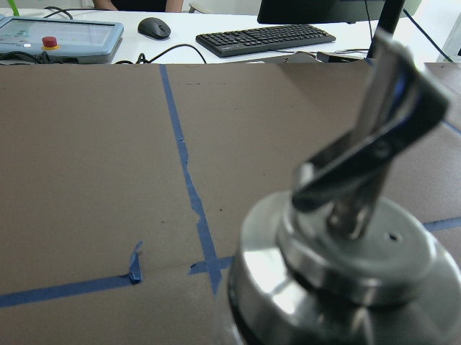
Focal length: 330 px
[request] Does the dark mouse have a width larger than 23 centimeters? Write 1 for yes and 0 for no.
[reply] 0
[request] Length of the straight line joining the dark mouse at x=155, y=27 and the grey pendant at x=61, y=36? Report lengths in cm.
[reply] about 25 centimeters
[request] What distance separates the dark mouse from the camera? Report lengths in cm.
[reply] about 94 centimeters
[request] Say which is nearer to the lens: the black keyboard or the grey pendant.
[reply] the grey pendant
